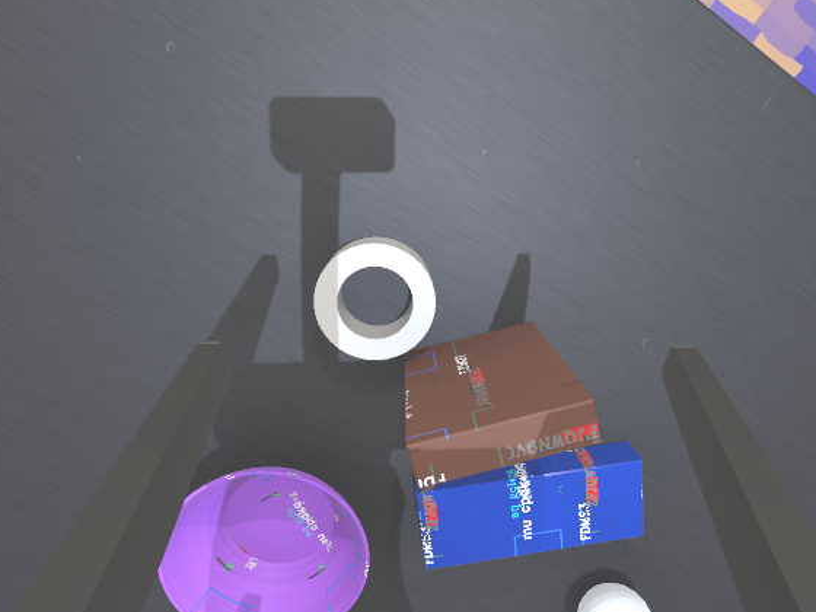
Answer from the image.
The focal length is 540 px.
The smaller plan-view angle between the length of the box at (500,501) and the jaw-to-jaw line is 7 deg.
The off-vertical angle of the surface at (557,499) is 90 deg.
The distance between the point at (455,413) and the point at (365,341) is 0.064 m.
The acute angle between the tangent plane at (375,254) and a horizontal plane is 0 deg.
